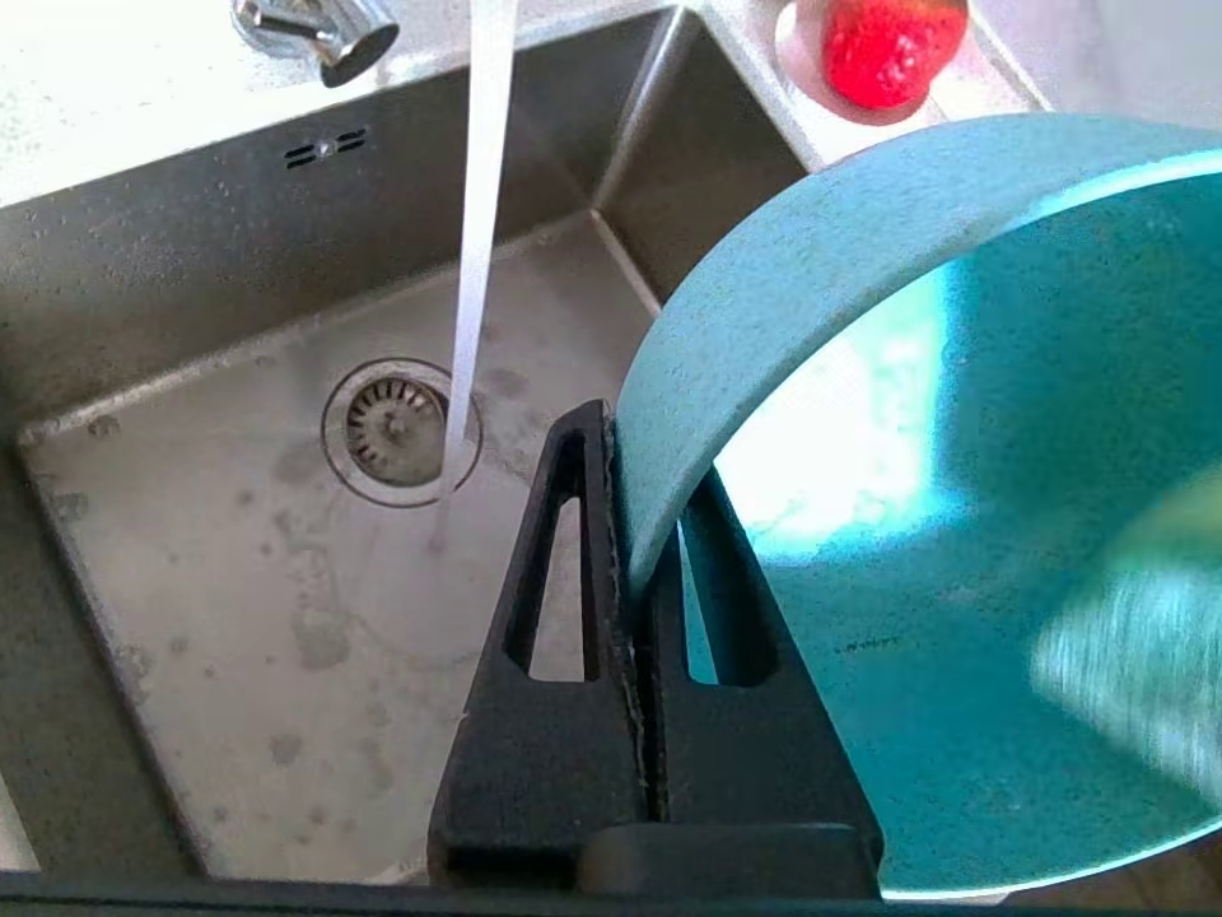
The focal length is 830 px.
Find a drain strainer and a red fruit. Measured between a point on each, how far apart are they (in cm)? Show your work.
Drain strainer: pixel (396, 434), depth ≈ 61.2 cm
Red fruit: pixel (889, 45), depth ≈ 46.8 cm
Offset in the image plane ≈ 37.3 cm
Depth offset = 61.2 − 46.8 = 14.4 cm
Straight-line distance = √(offset in the image plane² + depth offset²) = √(37.3² + 14.4²) = 40.0 cm
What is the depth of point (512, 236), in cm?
67.6
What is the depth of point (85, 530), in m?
0.547
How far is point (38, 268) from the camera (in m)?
0.441
